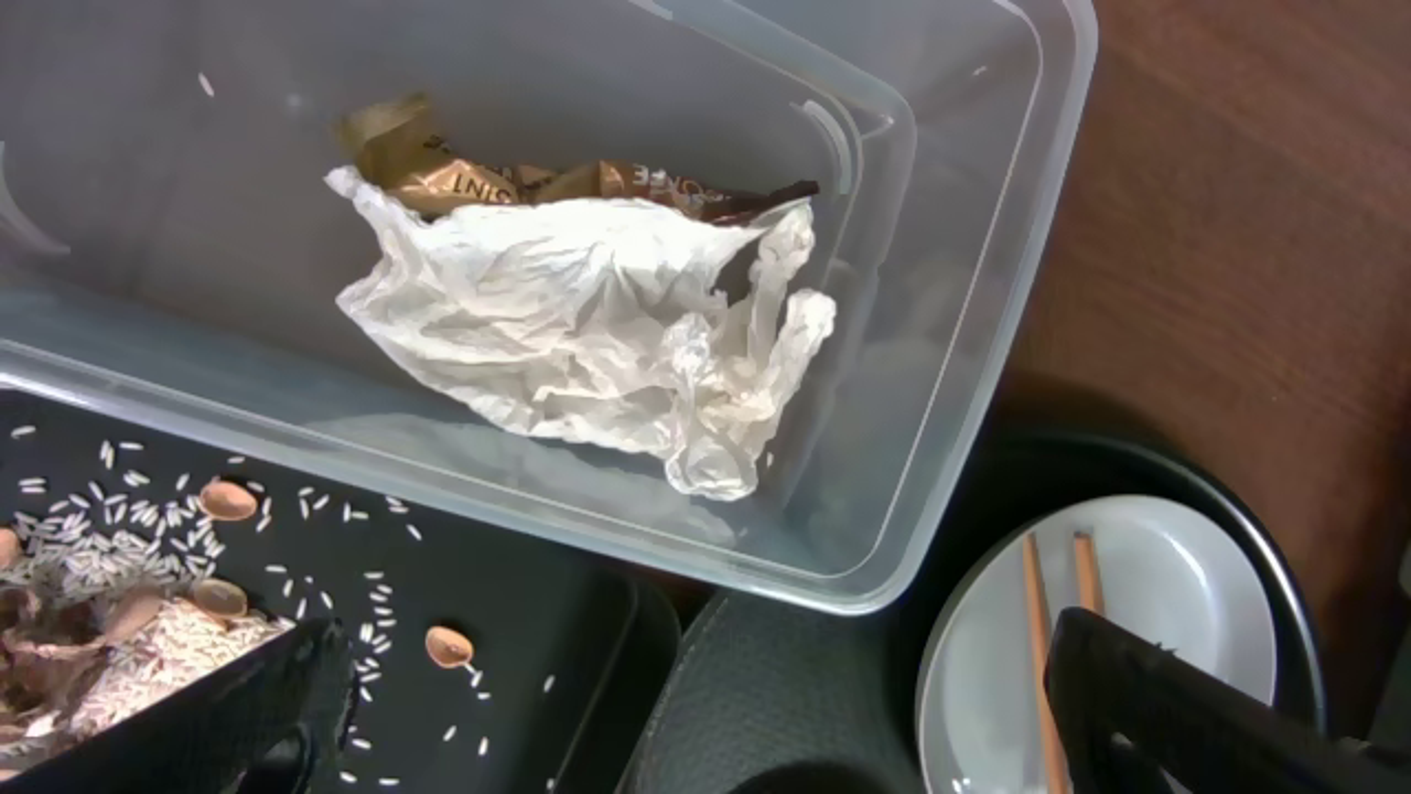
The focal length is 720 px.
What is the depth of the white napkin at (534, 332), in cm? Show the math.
True size ~ 15.9 cm
Edge pixels: (354, 320), (816, 353)
Size in the image = sqrt((816 - 354)**2 + (353 - 320)**2) = 463 px
Depth = focal length * true size / size in the image = 720 * 15.9 / 463 = 24.7 cm
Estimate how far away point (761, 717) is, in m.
0.30
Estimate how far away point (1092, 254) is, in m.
0.33
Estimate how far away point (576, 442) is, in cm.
25.7
